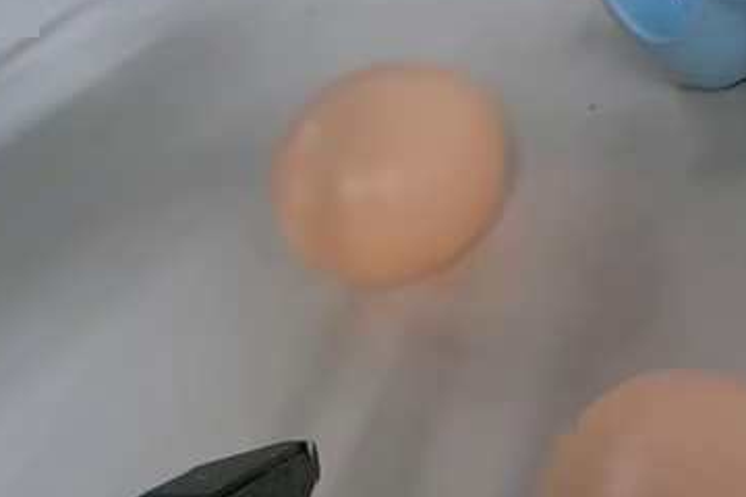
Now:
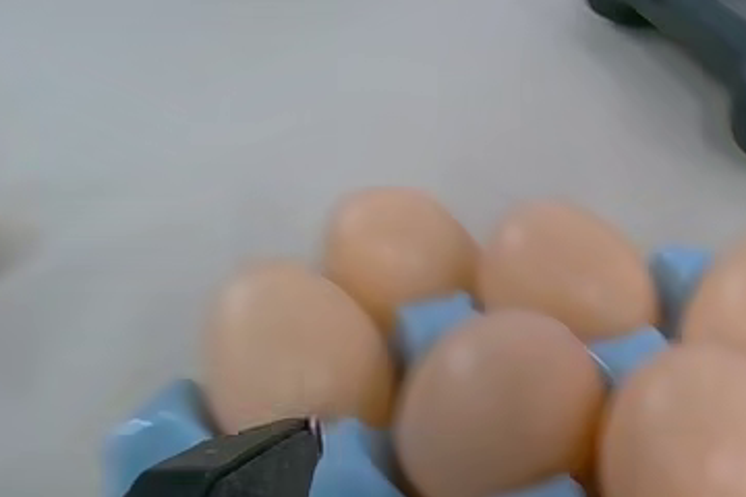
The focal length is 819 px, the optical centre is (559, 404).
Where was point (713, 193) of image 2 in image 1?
out of view
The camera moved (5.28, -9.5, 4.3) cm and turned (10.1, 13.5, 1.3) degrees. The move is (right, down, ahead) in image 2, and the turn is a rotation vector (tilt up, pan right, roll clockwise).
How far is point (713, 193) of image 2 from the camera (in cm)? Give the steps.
In image 1: out of view, so can't triangulate
Estimated depth ≈ 30.3 cm
